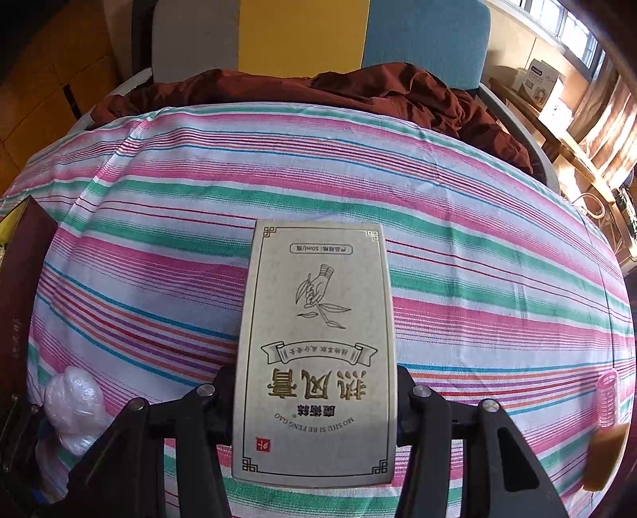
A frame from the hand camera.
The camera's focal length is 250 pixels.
Say the depth of the bed at pixel (477, 222). Measure in centimeters.
around 16 cm
Say the depth of the surface at (303, 189). Measure in centimeters.
around 16 cm
Say the depth of the cream carton at pixel (316, 351). Measure in centimeters.
around 8 cm
Say the depth of the rumpled maroon blanket at pixel (358, 92). Measure in centimeters.
around 30 cm
Say the depth of the surface at (508, 242). Measure in centimeters.
around 16 cm
Say the depth of the surface at (254, 356). Measure in centimeters.
around 7 cm
